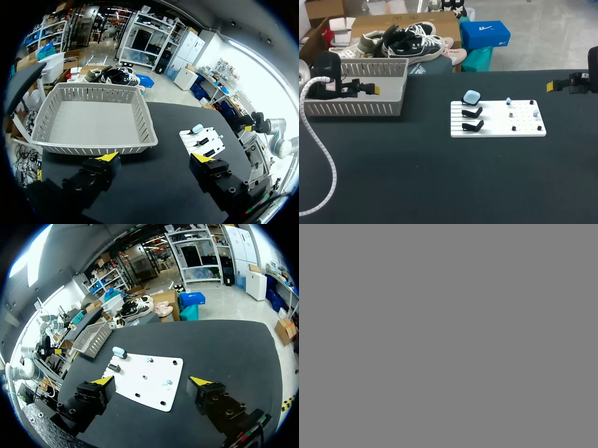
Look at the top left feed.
**Question:** What's the depth of the surface at x=218, y=94 in this frame?
a) 1.40m
b) 1.97m
c) 2.78m
**Answer:** c

**Question:** What's the depth of the grey basket at x=95, y=122 in this frame?
a) 0.28m
b) 0.53m
**Answer:** a

**Question:** What's the depth of the surface at x=209, y=121 in this frame?
a) 1.13m
b) 0.60m
**Answer:** b

**Question:** What's the depth of the surface at x=125, y=147 in this frame?
a) 0.20m
b) 0.13m
**Answer:** a

**Question:** What's the depth of the surface at x=169, y=38 in this frame?
a) 2.27m
b) 1.36m
**Answer:** a

**Question:** What's the depth of the surface at x=174, y=111 in this frame?
a) 0.49m
b) 1.02m
**Answer:** a

**Question:** Where along the depth axis is the surface at x=156, y=79, counting from the camera?
a) 2.64m
b) 5.19m
**Answer:** a

**Question:** Please give distance of the surface at x=169, y=38 from the grey basket at x=95, y=122.
a) 6.31m
b) 1.63m
c) 3.21m
d) 12.42m
**Answer:** c

